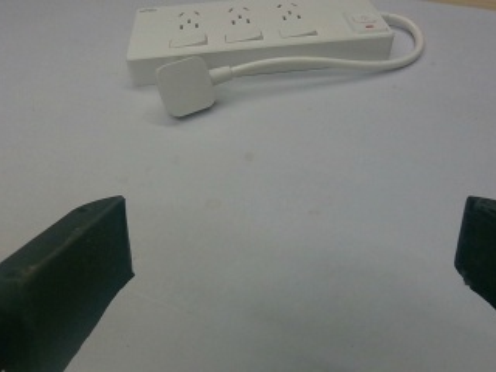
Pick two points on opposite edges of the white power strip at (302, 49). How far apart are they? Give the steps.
Actual size: about 25.0 cm
Opposite edges: (127, 64), (422, 39)
Size in the image = sqrt((422 - 127)^2 + (64 - 39)^2) = 296 px
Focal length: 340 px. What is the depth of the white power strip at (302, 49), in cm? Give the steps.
Distance = focal length * actual size / size in the image = 340 * 25.0 / 296 = 28.7 cm
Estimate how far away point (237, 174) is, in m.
0.21
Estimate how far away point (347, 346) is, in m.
0.15
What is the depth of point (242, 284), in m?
0.17
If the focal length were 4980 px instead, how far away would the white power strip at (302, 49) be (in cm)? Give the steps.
Distance = focal length * actual size / size in the image = 4980 * 25.0 / 296 = 420.6 cm
